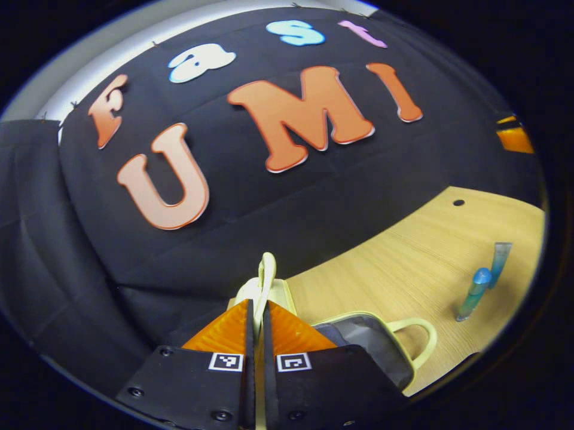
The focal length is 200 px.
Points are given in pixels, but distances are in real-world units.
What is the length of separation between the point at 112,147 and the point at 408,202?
1.145m

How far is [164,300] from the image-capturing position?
599mm

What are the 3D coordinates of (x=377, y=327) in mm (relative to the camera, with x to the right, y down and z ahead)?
(186, 239, 278)

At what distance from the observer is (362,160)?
1.864 feet

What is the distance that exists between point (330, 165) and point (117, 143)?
2.455 feet

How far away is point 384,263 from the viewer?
0.533 m

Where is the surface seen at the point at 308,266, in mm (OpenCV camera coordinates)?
(82, 215, 681)

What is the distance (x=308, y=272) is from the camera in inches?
26.73

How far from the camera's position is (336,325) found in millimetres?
315

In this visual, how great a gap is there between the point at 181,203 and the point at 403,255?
0.727 meters

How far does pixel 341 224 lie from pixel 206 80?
2.288ft

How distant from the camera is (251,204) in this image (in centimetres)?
57.0

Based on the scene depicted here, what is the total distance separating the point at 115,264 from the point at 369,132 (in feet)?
3.701

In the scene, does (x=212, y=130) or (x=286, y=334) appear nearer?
(x=286, y=334)

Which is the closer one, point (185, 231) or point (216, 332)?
point (216, 332)

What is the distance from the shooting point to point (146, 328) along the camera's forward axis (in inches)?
19.54

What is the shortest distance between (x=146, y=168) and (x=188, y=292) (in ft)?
1.859

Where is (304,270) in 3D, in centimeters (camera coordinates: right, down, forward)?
(7.0, 23.2, 68.4)

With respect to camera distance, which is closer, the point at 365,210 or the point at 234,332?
the point at 234,332

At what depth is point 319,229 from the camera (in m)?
0.631

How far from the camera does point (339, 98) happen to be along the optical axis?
48.3cm
